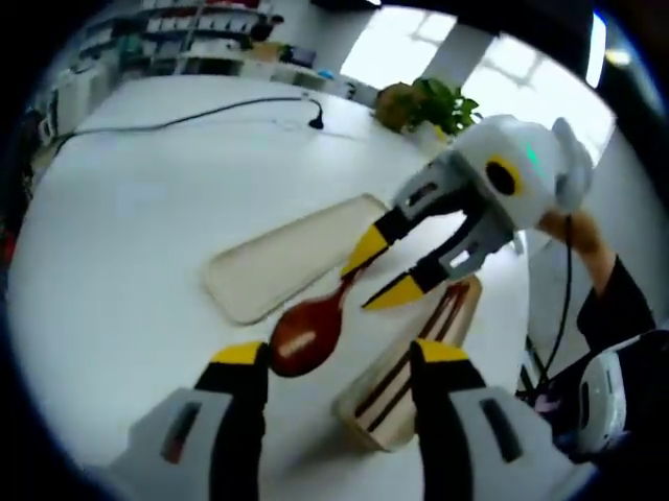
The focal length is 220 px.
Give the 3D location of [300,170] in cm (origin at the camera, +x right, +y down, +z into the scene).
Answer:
(-5.3, -10.2, 27.4)

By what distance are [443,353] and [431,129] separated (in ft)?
3.04

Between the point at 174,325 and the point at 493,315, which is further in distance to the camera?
the point at 493,315

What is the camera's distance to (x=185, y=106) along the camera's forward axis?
0.28 meters

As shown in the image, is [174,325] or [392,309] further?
[392,309]

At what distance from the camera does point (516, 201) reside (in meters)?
0.09

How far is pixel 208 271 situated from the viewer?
0.435 feet

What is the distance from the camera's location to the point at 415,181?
0.501ft

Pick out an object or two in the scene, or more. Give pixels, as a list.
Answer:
- cable [188, 117]

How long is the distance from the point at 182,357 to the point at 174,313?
29mm

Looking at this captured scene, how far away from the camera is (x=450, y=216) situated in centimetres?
41.8

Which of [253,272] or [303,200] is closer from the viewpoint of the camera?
[253,272]

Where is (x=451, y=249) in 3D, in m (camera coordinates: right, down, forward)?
(0.080, 0.002, 0.144)

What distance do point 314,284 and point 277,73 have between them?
13.445ft

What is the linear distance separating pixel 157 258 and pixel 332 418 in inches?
6.33

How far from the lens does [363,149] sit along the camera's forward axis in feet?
1.48

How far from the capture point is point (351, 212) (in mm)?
258

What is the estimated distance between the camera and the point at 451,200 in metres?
0.15
